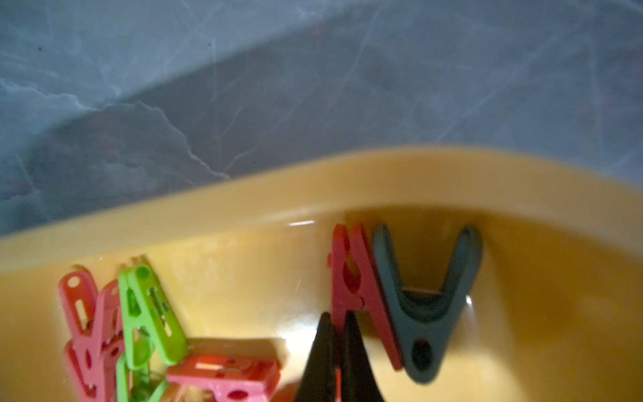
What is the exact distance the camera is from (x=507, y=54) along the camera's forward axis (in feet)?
0.252

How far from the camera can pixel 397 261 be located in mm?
87

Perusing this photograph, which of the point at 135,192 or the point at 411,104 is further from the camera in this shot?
the point at 135,192

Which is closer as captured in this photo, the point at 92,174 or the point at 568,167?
the point at 568,167

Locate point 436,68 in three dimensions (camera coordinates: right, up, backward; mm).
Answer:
(39, 43, -81)

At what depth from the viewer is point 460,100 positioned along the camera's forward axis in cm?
8.1

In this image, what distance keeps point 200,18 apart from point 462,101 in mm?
111

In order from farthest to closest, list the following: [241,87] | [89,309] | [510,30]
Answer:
1. [89,309]
2. [241,87]
3. [510,30]

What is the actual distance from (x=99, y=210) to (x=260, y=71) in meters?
0.112

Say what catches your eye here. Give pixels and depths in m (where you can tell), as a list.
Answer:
- grey-blue clothespin [422,313]: 0.079 m
- storage box [243,215]
- red clothespin [352,278]: 0.086 m

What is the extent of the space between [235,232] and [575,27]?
14.0cm

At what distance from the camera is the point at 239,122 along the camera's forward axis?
9.8cm

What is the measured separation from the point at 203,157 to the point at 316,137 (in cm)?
5.4

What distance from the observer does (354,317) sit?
88mm

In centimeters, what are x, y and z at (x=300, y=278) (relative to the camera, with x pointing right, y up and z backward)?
(-1.2, -3.3, -9.8)

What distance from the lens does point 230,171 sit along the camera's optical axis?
10.2 cm

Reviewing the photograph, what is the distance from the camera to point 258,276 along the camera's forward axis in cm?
10.1

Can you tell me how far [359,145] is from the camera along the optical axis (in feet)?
0.295
